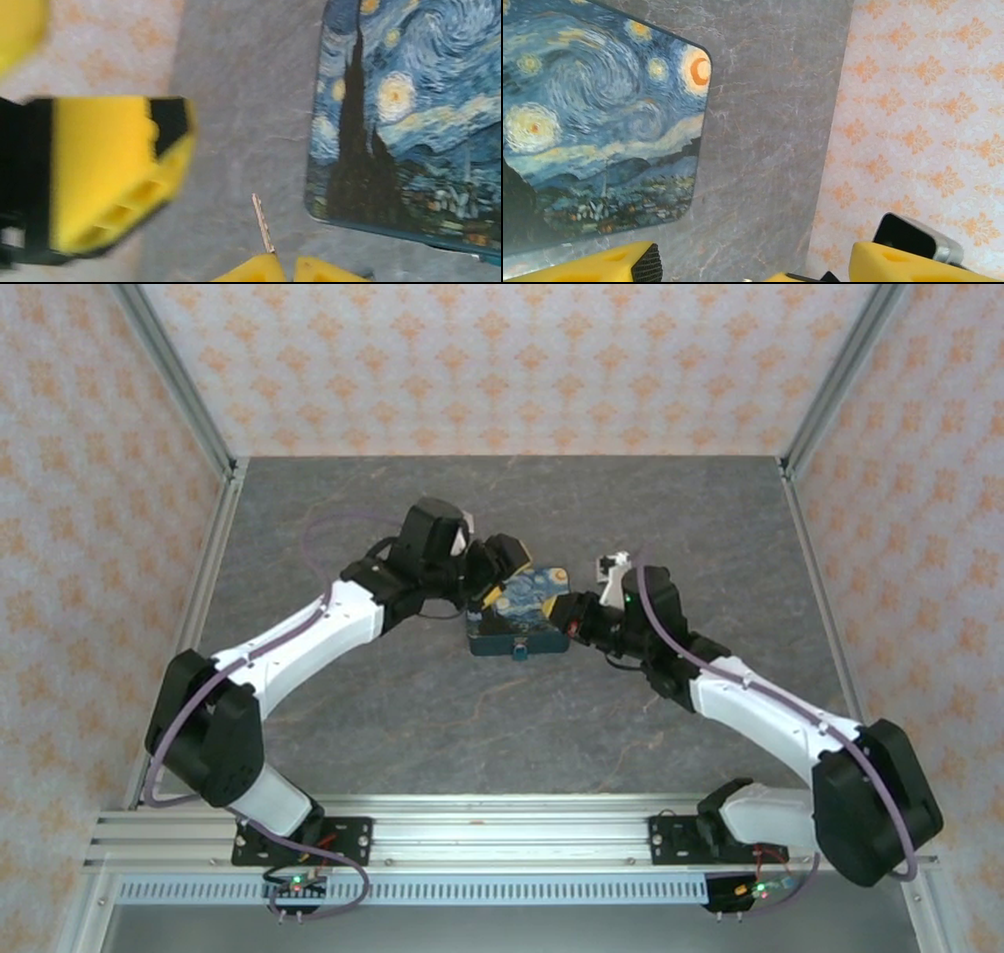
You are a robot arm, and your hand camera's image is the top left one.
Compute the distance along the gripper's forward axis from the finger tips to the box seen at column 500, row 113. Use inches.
3.0 inches ahead.
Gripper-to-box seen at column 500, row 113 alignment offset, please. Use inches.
Needs 2.9 inches to the right and 0.0 inches up to point at the box seen at column 500, row 113.
